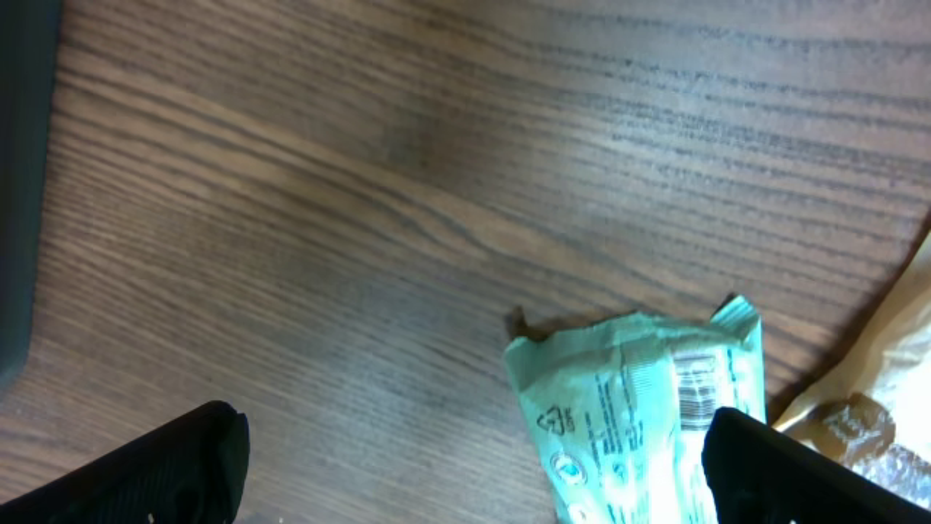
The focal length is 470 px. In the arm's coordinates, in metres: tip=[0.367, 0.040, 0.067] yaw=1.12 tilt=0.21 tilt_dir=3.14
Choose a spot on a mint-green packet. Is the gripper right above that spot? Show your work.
Mint-green packet: pixel (621, 384)
Spot straight below the gripper: (484, 304)
Gap right in the picture ≈ 0.044 m
Gap up in the picture ≈ -0.018 m
Picture right, in the arm's axes = (cos(yaw), sin(yaw)) = (cos(1.12), sin(1.12)) = (0.436, 0.900)
Picture up, in the arm's axes = (-sin(yaw), cos(yaw)) = (-0.900, 0.436)
Move = gap right * picture right + gap up * picture up = 0.044 * (0.436, 0.900) + (-0.018) * (-0.900, 0.436) = (0.035, 0.032) m
New position = tip + move = (0.367, 0.040) + (0.035, 0.032) = (0.402, 0.072) m
Distance to move = sqrt(0.035^2 + 0.032^2) = 0.047 m
Lined up (within 0.02 m)? 0.047 >= 0.02, so no
